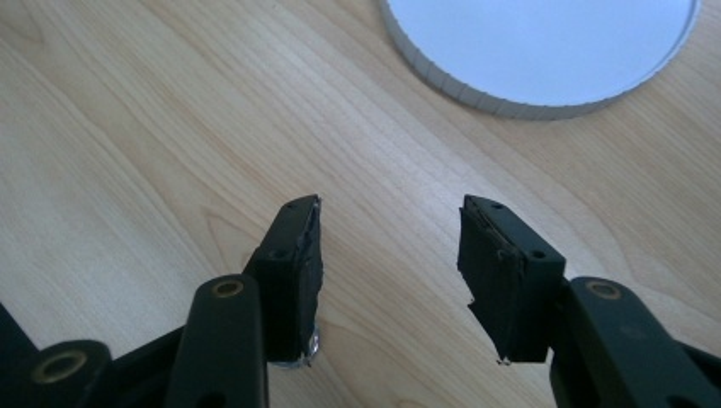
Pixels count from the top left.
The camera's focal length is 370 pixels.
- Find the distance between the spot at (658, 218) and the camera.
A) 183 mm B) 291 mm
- A
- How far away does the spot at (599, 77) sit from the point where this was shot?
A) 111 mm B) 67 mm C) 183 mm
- C
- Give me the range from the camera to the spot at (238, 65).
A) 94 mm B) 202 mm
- B
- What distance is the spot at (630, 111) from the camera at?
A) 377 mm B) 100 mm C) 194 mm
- C
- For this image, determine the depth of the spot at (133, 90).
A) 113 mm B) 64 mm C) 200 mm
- C
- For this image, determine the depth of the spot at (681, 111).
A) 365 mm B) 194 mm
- B
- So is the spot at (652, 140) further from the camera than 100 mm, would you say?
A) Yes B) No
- A
